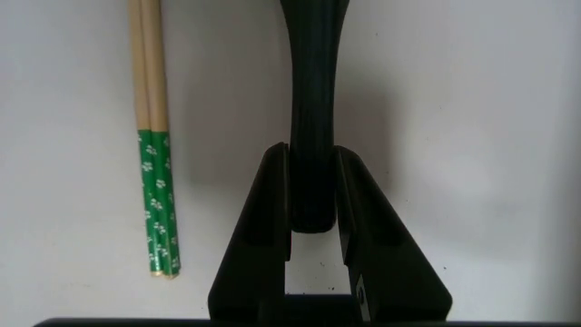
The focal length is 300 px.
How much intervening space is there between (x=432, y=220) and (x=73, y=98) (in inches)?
7.64

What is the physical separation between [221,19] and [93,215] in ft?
0.40

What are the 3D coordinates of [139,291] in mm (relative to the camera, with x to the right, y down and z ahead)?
(-83, 71, 162)

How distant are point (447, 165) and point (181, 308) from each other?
0.530ft

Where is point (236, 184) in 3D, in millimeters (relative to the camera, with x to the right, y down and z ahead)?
(-27, 12, 153)

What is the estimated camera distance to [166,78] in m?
0.15

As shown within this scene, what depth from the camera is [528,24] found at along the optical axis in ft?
0.47

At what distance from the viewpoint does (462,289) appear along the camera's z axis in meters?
0.16

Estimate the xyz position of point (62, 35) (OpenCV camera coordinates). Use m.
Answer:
(-0.111, -0.062, 0.144)

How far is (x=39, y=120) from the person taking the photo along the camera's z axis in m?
0.15

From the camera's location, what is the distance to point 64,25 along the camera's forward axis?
5.66 inches

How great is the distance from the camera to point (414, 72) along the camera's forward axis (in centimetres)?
14.6

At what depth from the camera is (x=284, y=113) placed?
149 mm

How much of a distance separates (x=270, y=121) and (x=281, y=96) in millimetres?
13

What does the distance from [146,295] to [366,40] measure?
177mm

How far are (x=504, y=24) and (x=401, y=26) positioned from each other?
50mm

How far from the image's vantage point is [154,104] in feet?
0.47

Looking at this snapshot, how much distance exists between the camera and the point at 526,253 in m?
0.16
